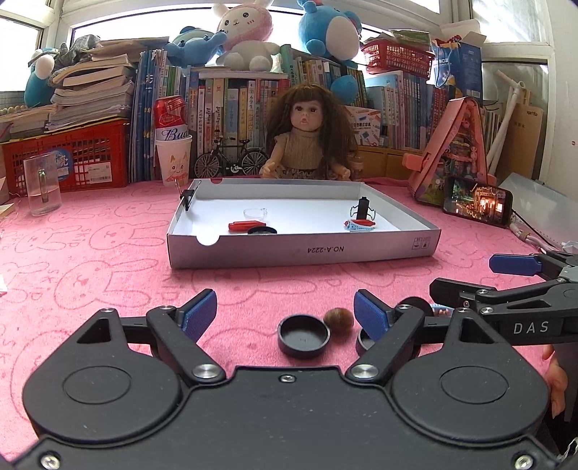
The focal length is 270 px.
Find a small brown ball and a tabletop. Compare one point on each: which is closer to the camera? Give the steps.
Small brown ball: pixel (337, 319), depth ≈ 17.1 cm
Tabletop: pixel (90, 253), depth ≈ 24.1 cm
Comparison: 17.1 < 24.1
Closer to the camera: small brown ball
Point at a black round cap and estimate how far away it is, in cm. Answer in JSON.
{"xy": [303, 336], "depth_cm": 16.9}
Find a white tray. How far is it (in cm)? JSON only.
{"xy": [299, 250], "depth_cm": 25.1}
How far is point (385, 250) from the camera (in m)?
0.276
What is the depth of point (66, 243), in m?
0.251
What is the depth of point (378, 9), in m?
0.637
